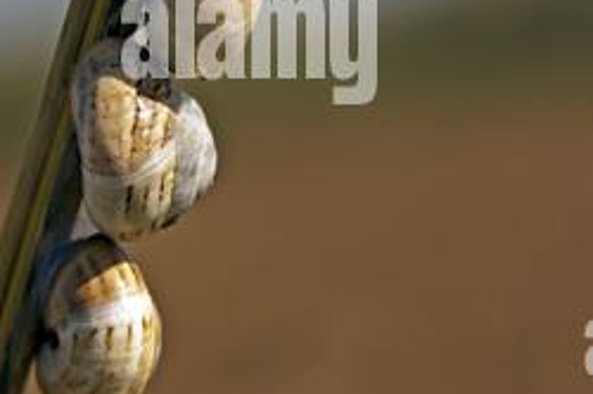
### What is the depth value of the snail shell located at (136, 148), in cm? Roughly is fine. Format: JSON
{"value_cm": 17}

